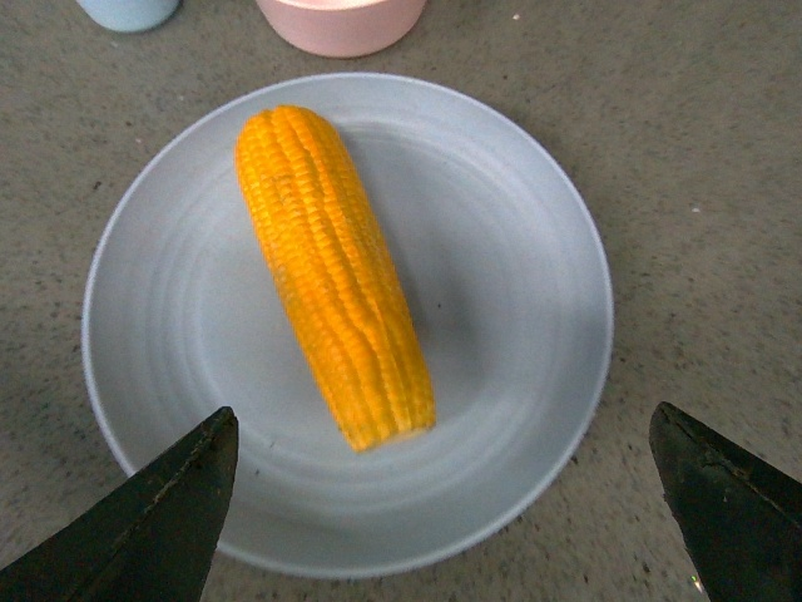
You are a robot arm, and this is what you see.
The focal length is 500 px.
(1) If the plate seen at x=494, y=241 were picked up and set down at the corn, which way would it have moved across the image: left or right?
a. left
b. right
Solution: a
(2) Does a forward translation of 200 millimeters carry the gripper's fingertips past the point level with the corn?
a. No
b. Yes
Solution: b
(3) After a forward step of 300 millimeters, would the gripper's fingertips sit short of the plate seen at x=494, y=241?
a. No
b. Yes
Solution: a
